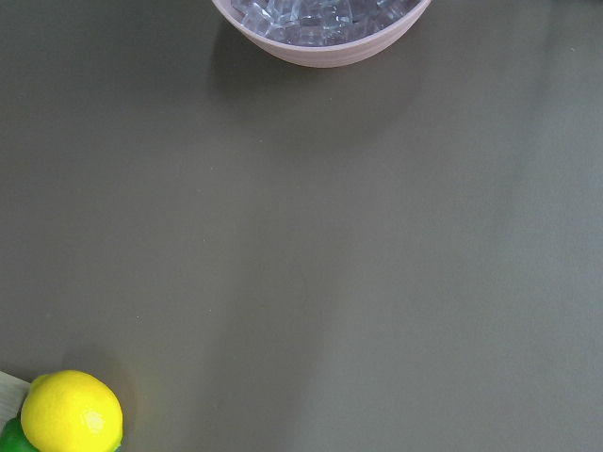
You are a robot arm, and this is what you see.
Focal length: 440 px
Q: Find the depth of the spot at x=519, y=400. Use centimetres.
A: 35.5 centimetres, roughly.
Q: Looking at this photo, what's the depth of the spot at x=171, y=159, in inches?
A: It's about 16.7 inches away.
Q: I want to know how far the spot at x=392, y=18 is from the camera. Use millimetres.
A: It's about 340 millimetres away.
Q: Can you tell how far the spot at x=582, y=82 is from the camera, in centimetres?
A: Roughly 37.6 centimetres.
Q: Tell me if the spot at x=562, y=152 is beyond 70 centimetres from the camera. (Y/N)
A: N.
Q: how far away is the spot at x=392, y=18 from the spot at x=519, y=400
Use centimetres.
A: My estimate is 32.4 centimetres.
